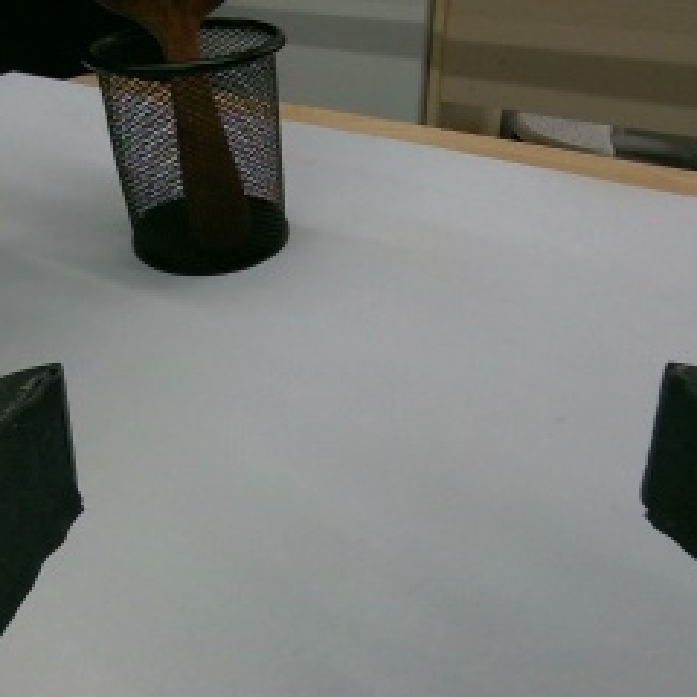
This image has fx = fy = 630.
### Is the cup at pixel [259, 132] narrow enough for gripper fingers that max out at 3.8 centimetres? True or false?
false

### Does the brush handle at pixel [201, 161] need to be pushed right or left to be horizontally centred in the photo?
right

